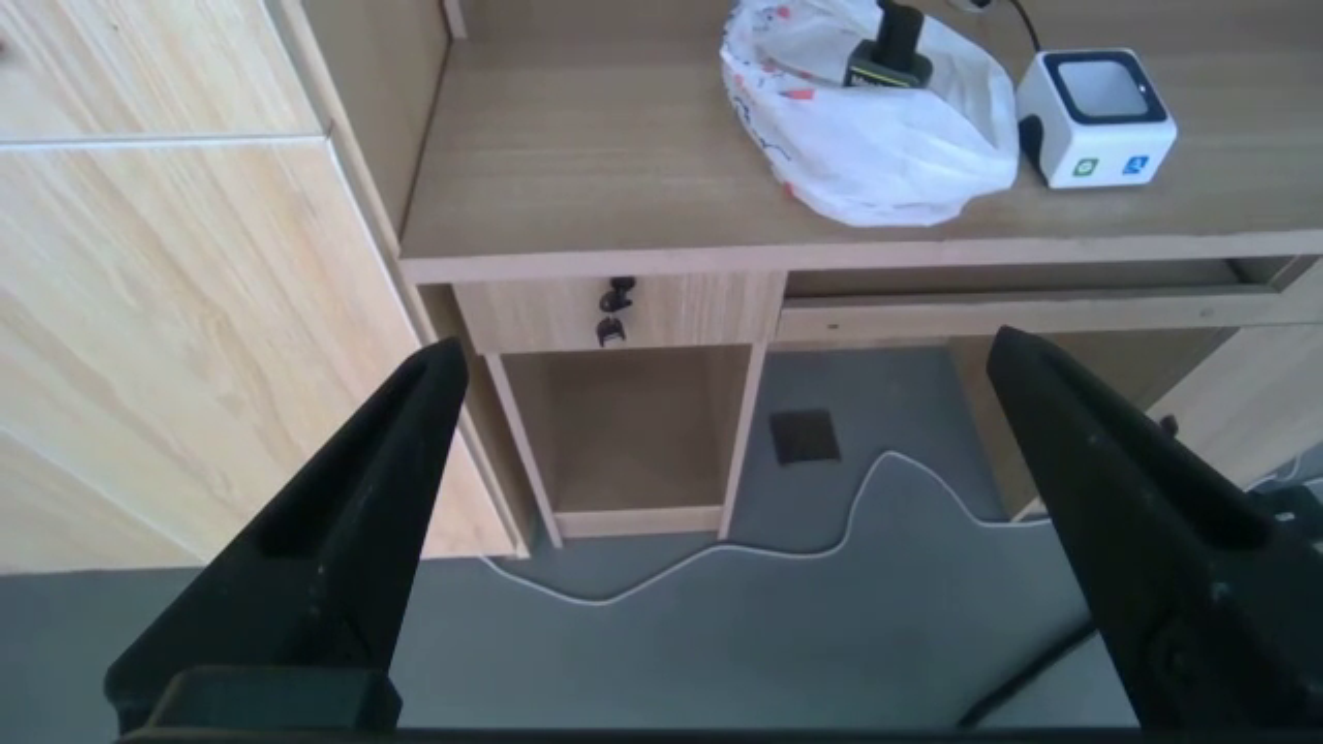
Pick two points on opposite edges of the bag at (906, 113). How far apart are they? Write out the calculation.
Real span ≈ 24.4 cm
Edges: (736, 113), (1013, 113)
Span in pixels = 1013 - 736 = 277 px
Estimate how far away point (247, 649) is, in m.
0.071
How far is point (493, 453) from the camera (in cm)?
84.4
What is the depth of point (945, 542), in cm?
114.7
